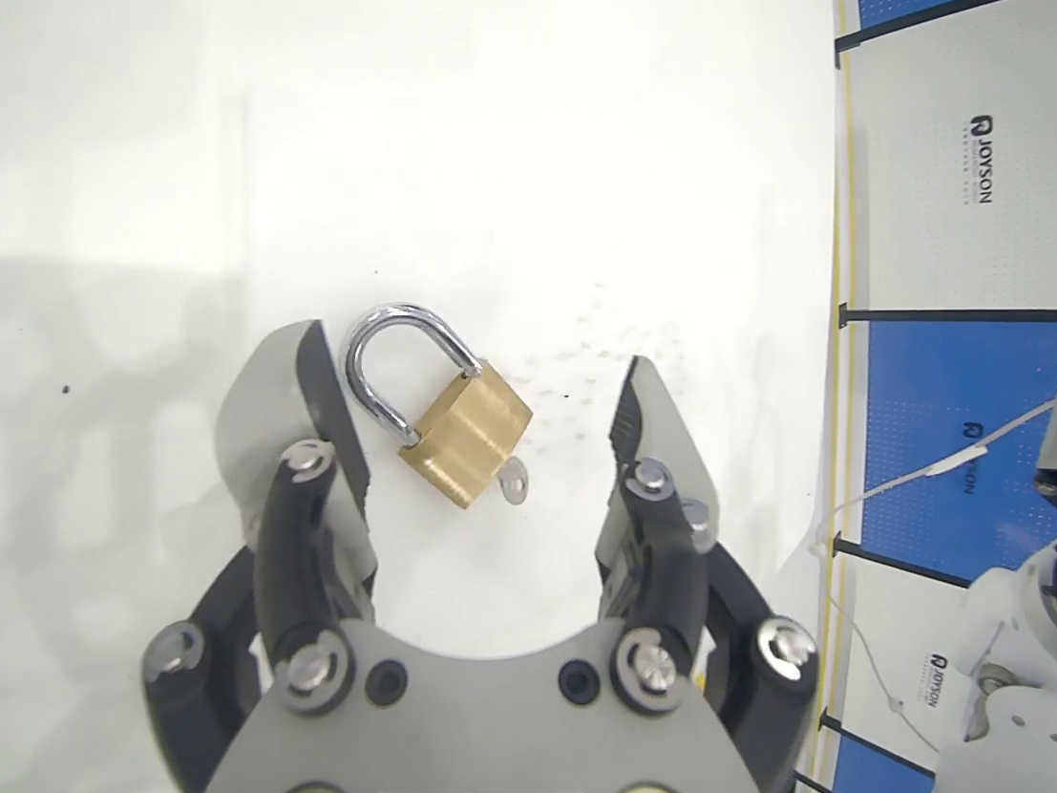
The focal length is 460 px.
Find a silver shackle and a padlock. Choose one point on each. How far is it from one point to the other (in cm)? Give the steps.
Silver shackle: pixel (386, 315), depth ≈ 14.8 cm
Padlock: pixel (462, 441), depth ≈ 16.3 cm
Gap across the image ≈ 4.9 cm
Depth gap = 16.3 − 14.8 = 1.5 cm
Distance = √(gap across the image² + depth gap²) = √(4.9² + 1.5²) = 5.1 cm
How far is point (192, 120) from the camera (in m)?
0.115
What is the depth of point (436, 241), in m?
0.162
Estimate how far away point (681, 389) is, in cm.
27.3
